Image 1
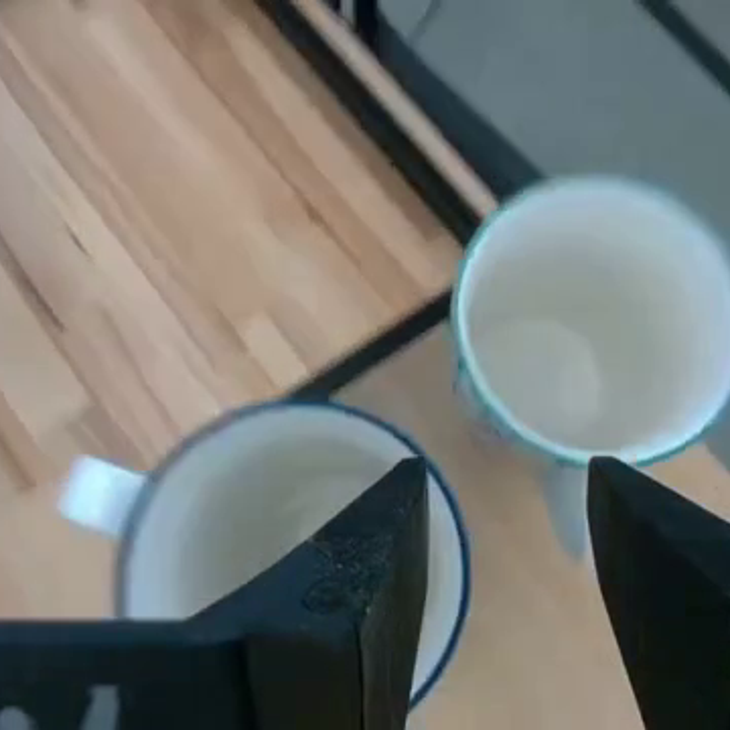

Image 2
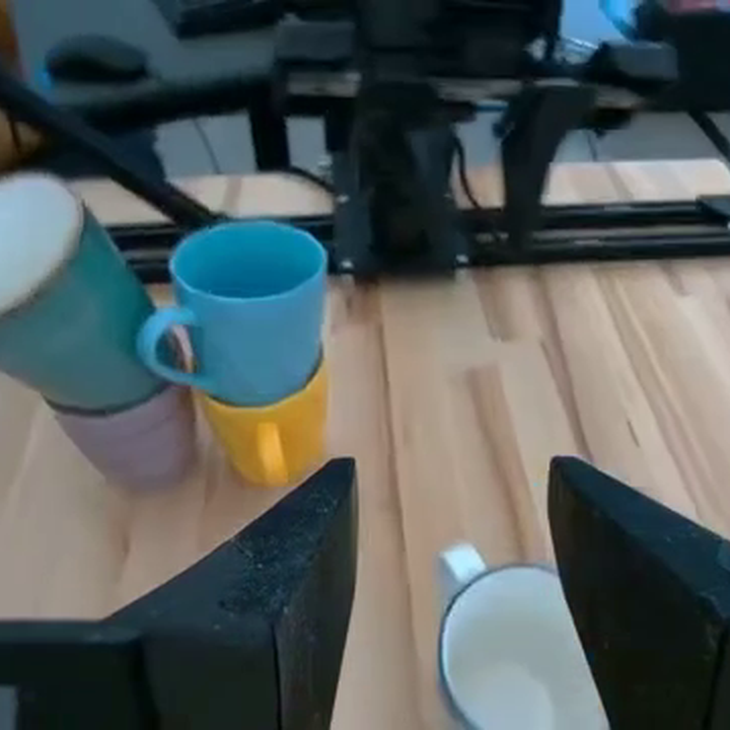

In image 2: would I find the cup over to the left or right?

left

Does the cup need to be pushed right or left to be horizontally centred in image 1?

left

